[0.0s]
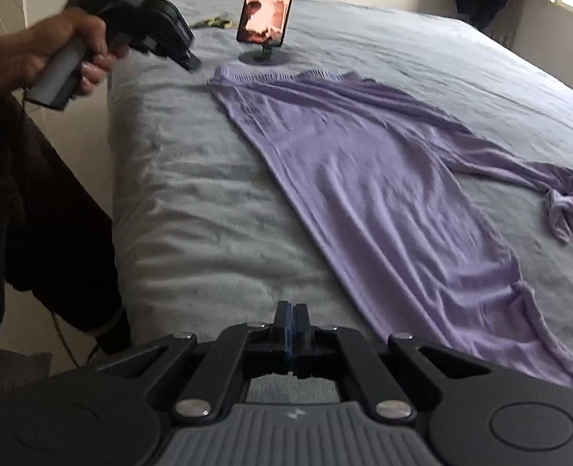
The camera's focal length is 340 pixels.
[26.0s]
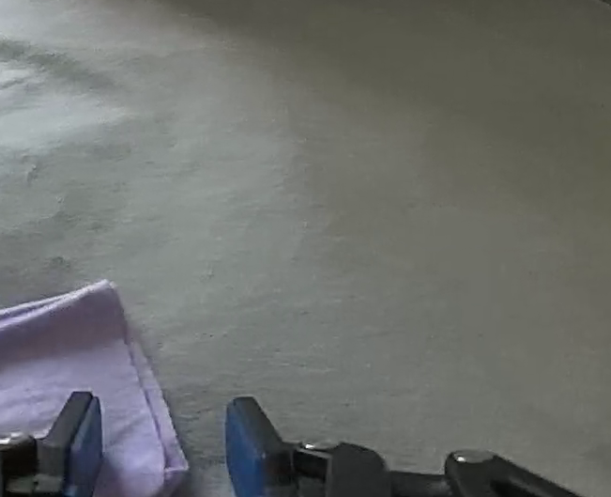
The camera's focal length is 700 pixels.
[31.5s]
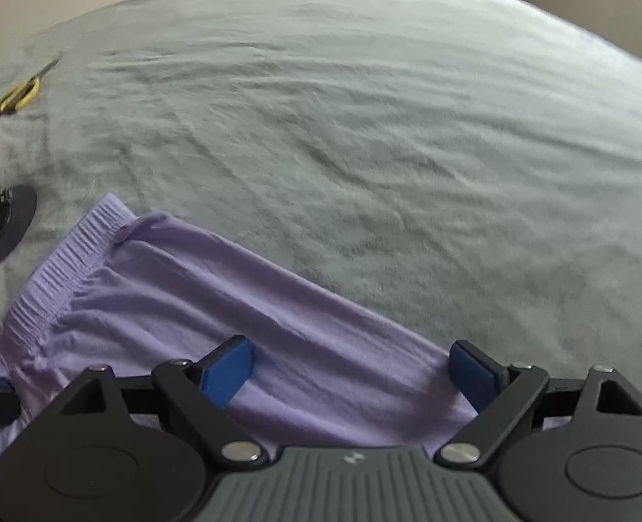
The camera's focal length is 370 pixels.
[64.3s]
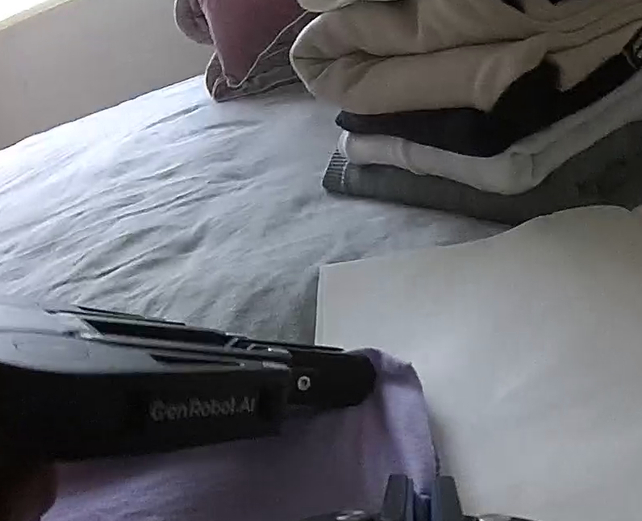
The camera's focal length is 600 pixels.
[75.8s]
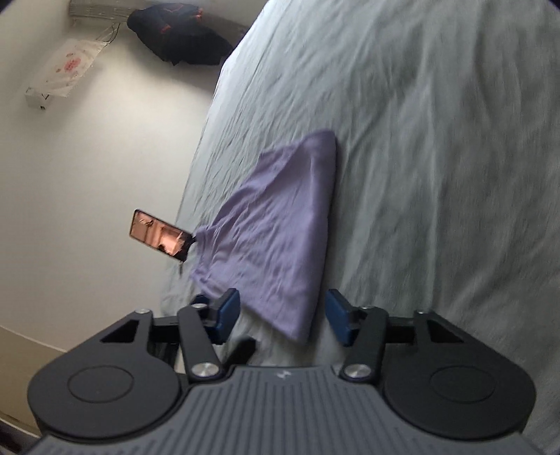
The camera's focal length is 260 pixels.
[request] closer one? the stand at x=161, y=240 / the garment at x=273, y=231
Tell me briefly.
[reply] Should be the garment.
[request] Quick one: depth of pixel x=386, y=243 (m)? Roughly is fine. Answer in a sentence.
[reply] It's 0.13 m away.
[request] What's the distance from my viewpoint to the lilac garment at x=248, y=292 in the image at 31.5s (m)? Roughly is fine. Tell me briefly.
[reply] 0.16 m, roughly.
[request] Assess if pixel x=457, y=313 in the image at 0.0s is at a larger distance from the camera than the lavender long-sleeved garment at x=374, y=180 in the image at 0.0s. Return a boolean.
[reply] false
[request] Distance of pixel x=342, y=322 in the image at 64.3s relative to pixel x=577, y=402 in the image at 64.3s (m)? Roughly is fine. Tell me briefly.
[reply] About 0.11 m.
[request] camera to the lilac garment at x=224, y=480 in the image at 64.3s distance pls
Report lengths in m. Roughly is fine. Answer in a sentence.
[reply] I'd estimate 0.17 m.
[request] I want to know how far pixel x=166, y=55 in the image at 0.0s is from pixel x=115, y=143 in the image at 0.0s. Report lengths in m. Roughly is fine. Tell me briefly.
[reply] approx 0.11 m
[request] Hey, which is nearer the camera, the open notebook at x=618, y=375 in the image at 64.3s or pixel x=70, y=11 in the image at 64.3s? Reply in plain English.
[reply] The open notebook at x=618, y=375 in the image at 64.3s, by the look of it.
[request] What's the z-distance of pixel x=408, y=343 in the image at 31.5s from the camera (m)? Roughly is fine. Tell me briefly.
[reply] Somewhere near 0.15 m.
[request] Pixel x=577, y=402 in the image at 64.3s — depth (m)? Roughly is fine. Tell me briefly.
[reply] 0.17 m.
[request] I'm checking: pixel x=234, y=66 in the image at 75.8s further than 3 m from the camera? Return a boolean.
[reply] false
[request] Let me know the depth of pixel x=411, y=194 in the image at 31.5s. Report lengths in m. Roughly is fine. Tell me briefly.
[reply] 0.22 m from the camera.
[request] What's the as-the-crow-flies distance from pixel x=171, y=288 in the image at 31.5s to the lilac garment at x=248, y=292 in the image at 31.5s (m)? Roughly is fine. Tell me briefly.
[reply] roughly 0.03 m
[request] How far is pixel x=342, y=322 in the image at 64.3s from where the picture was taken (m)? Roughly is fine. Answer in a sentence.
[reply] Pixel x=342, y=322 in the image at 64.3s sits about 0.26 m away.
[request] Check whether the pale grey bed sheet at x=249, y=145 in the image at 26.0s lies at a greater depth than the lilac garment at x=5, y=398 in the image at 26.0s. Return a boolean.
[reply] true
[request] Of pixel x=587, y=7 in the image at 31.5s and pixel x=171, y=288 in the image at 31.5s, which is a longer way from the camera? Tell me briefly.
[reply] Probably pixel x=587, y=7 in the image at 31.5s.
